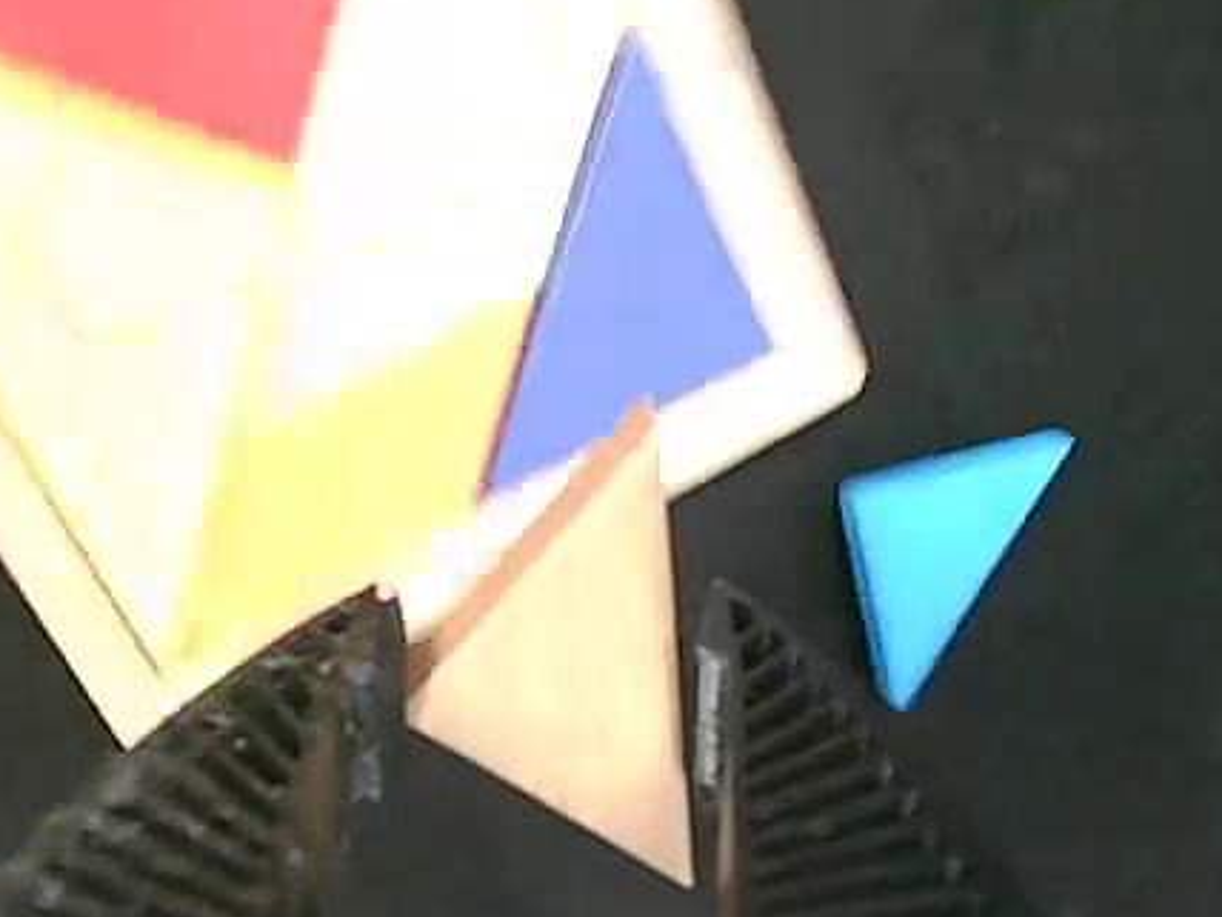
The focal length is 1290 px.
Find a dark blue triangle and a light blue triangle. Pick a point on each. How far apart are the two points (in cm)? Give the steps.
Dark blue triangle: pixel (635, 281), depth: about 18.1 cm
Light blue triangle: pixel (937, 549), depth: about 19.3 cm
Offset in the image plane: about 6.0 cm
Depth offset = 19.3 - 18.1 = 1.2 cm
Total distance = sqrt(offset in the image plane^2 + depth offset^2) = sqrt(6.0^2 + 1.2^2) = 6.1 cm
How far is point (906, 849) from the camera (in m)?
0.10
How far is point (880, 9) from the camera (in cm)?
18.2
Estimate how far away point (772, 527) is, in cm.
19.8
